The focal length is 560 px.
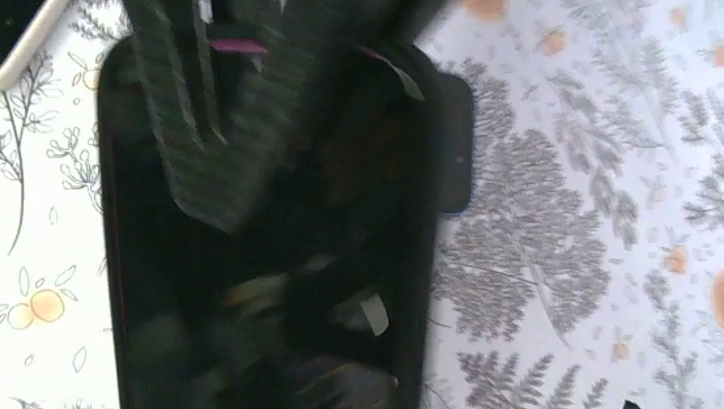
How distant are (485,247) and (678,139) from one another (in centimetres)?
15.2

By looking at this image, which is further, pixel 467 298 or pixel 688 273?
pixel 688 273

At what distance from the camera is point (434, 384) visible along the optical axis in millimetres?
261

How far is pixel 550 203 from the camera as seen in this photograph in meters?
0.301

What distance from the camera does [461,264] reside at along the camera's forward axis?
27.6 cm

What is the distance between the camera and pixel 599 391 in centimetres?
29.1

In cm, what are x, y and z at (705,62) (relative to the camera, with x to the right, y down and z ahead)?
(21.4, -8.8, 35.7)

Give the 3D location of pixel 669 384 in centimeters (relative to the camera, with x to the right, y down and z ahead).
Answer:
(17.3, 10.2, 30.8)

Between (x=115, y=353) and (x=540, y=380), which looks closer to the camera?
(x=115, y=353)

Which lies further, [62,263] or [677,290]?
[677,290]

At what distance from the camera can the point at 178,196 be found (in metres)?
0.105

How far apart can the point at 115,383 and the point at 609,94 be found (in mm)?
295

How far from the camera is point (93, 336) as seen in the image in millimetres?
217

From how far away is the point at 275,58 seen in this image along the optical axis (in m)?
0.086

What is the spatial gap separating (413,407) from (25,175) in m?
0.192

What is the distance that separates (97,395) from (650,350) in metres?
0.281

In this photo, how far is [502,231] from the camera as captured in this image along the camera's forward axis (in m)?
0.288
